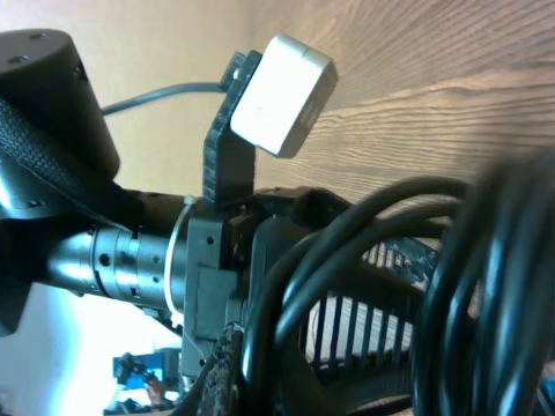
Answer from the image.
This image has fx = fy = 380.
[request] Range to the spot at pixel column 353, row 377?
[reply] 115 mm.
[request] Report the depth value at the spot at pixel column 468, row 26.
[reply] 281 mm.
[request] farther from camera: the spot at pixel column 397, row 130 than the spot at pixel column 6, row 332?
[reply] Yes.
